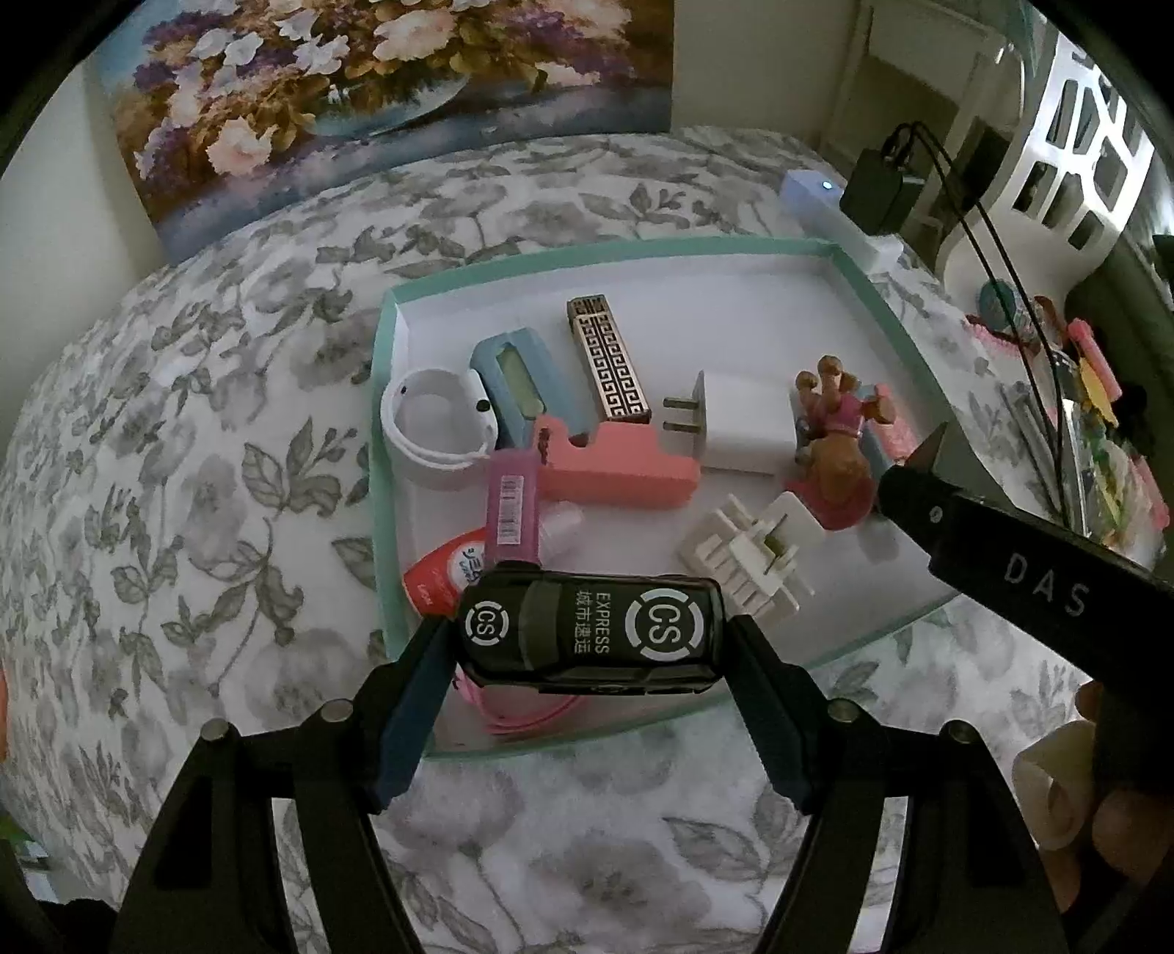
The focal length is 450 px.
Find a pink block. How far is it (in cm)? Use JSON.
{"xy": [619, 467], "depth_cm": 17.7}
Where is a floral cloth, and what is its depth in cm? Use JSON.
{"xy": [220, 441], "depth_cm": 21.0}
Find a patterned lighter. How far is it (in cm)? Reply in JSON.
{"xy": [606, 359], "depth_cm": 20.3}
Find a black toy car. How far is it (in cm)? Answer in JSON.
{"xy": [590, 635], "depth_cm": 9.7}
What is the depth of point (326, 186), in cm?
31.5
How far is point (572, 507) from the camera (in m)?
0.180
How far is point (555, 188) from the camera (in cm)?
29.1
